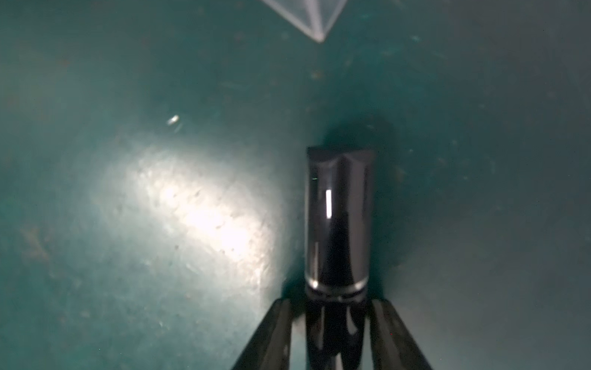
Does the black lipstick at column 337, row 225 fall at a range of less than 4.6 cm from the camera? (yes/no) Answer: No.
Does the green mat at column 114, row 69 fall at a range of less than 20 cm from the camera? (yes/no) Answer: Yes.
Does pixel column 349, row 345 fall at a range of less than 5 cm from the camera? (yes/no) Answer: No.
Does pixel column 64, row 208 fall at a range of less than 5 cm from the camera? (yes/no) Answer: No.
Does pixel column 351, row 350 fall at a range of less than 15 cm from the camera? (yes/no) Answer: Yes.
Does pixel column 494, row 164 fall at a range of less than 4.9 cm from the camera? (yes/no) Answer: No.
